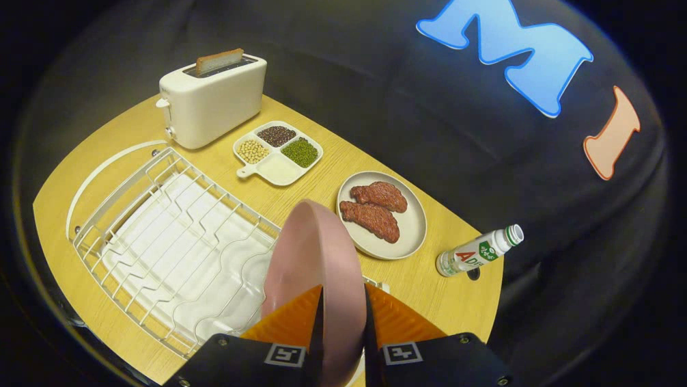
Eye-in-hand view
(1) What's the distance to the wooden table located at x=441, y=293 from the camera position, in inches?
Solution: About 14.5 inches from the camera.
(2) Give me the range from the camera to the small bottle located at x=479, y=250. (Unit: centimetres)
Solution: Maybe 32.0 centimetres.
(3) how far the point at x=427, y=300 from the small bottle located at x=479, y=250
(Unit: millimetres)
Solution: 141 millimetres or so.
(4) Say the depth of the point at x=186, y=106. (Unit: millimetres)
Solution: Its depth is about 279 millimetres.
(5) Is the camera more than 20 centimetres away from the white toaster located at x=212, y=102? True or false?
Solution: True
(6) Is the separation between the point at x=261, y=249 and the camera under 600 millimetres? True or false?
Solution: True
